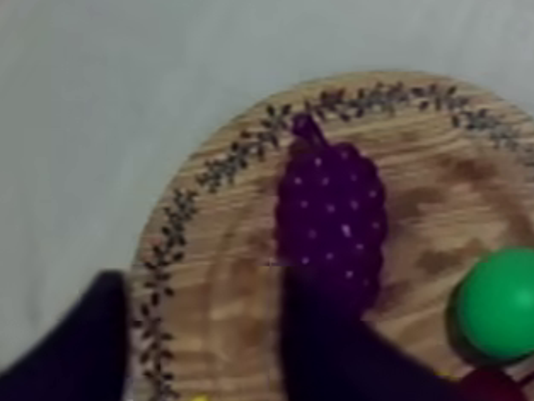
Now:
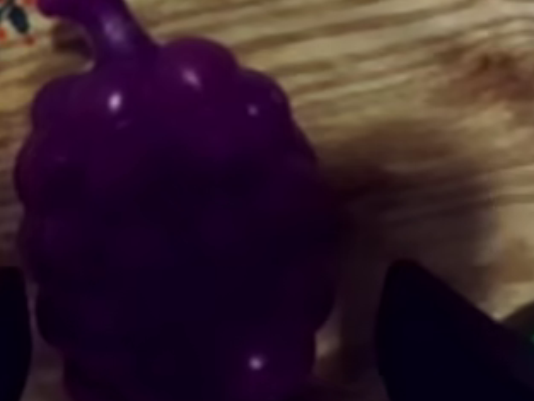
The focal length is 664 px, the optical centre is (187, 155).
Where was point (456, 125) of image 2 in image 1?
[447, 190]
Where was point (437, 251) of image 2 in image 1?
[439, 241]
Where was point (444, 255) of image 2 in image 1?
[442, 243]
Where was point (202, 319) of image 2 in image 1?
[342, 222]
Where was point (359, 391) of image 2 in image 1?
[405, 302]
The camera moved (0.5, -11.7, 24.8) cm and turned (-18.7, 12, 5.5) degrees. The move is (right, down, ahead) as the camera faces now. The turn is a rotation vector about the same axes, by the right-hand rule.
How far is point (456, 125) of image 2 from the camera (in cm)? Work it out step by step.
Same point in image 1: (447, 190)
Lens distortion: too large to triangulate
Depth: about 16.7 cm
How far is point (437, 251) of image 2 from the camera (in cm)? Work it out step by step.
Same point in image 1: (439, 241)
Lens distortion: too large to triangulate
Depth: about 16.9 cm
